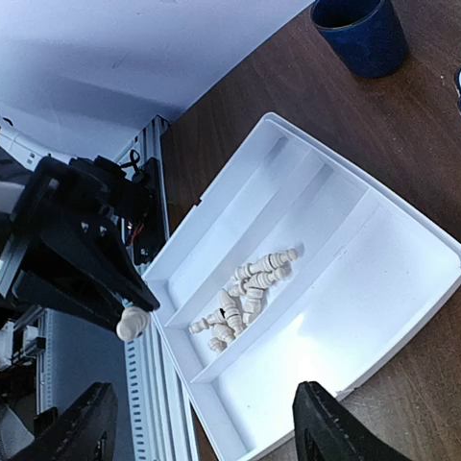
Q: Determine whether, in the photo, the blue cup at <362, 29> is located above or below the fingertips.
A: above
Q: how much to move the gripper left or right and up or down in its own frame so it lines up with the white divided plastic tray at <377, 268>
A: 5.9 inches to the right, 1.8 inches down
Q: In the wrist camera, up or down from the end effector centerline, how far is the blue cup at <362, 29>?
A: 6.4 inches up
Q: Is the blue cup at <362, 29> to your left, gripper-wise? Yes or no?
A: no
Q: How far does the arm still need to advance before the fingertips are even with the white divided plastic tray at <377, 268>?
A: about 6.0 inches
